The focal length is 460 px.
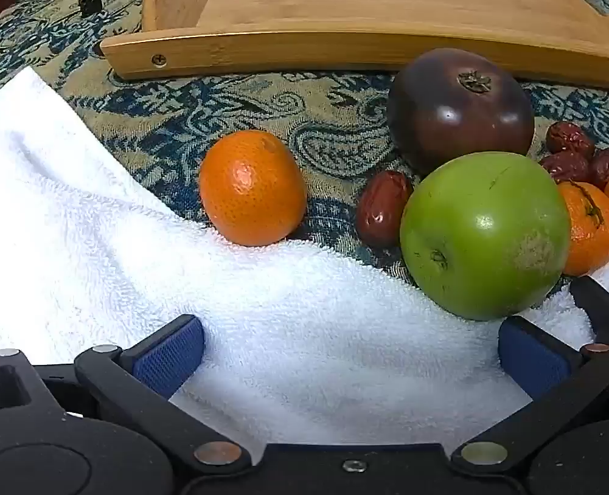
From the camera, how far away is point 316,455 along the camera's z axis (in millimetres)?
63

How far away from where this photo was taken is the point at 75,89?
0.228m

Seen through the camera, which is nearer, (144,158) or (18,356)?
(18,356)

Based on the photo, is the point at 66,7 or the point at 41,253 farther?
the point at 66,7

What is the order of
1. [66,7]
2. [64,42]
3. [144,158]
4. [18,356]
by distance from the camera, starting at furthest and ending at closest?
[66,7] → [64,42] → [144,158] → [18,356]

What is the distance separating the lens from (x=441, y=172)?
0.141 meters

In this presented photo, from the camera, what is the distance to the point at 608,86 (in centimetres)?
23.2

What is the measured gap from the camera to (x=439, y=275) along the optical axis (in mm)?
141

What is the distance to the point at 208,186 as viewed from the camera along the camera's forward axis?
15.3cm

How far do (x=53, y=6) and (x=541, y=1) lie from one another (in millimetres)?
440

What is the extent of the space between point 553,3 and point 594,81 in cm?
12.7

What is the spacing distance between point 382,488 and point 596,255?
14.5 cm

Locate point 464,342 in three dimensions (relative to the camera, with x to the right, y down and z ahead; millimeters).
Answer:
(52, 32, 141)

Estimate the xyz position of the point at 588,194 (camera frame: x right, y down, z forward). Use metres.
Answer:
(0.113, -0.020, 0.156)

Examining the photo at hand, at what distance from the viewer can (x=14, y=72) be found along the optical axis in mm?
255

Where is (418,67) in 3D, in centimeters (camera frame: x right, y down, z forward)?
(4.7, -7.5, 17.5)

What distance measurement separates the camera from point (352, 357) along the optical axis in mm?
141

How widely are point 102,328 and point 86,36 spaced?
233mm

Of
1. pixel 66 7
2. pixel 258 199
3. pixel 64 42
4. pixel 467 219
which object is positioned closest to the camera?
pixel 467 219

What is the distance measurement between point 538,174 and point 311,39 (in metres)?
0.135

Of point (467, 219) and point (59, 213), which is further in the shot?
point (59, 213)

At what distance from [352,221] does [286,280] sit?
0.136 feet

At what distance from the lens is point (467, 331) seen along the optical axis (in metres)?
0.143
